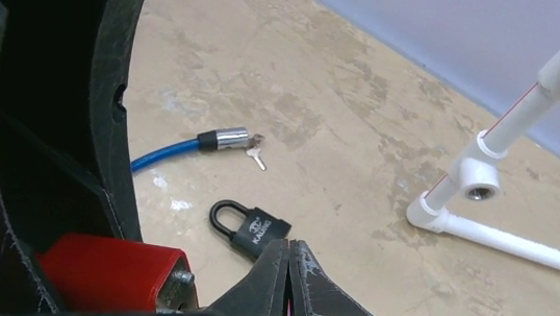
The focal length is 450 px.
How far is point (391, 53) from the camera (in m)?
0.76
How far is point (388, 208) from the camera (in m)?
0.59
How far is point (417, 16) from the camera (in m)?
0.74
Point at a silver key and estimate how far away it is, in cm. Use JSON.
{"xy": [252, 151], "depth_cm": 57.9}
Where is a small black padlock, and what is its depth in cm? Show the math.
Pixel: (260, 229)
Endpoints: (236, 248), (256, 208)
Span in pixels = sqrt((256 - 236)^2 + (248 - 208)^2) = 45 px
Physical span: about 5.0 cm
Distance from the camera = focal length * physical span / span in pixels = 450 * 5.0 / 45 = 50.0 cm
